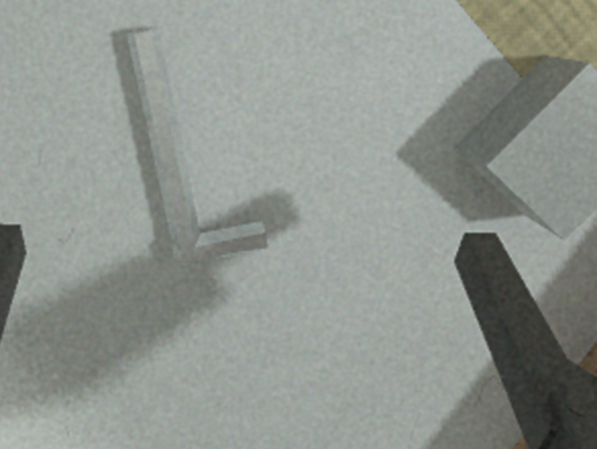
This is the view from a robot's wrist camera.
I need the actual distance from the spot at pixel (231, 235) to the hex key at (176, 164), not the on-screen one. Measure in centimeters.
Approx. 2.6 cm
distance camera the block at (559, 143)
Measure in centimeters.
Approx. 17.8 cm
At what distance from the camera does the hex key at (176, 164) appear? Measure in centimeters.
Approx. 17.2 cm
